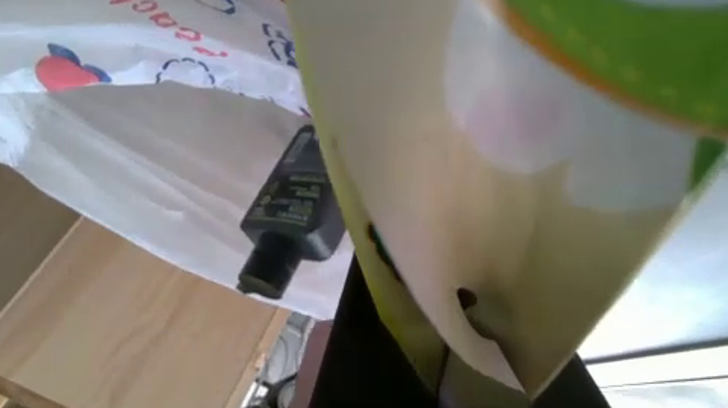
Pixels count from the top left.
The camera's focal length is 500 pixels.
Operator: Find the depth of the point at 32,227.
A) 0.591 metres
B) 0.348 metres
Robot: A
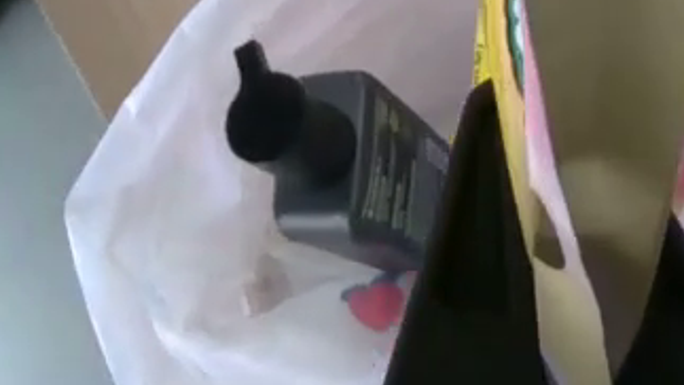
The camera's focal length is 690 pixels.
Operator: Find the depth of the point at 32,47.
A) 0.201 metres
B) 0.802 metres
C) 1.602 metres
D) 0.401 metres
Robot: C
